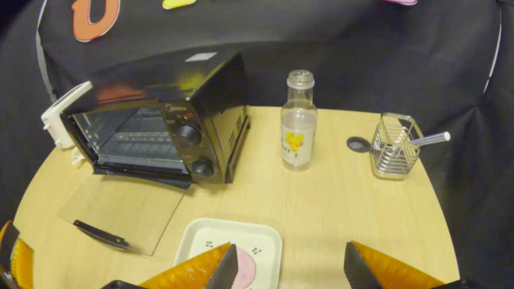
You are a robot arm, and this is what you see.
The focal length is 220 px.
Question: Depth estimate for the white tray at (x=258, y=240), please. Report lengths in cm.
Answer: Approx. 30.5cm.

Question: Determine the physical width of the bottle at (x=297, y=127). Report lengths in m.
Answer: Approx. 0.058m.

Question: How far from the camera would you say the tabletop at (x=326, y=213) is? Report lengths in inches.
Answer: Approx. 13.5in.

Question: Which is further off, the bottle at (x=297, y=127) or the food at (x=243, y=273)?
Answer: The bottle.

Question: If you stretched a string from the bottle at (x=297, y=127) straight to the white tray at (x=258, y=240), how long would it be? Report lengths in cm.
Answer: Approx. 20.5cm.

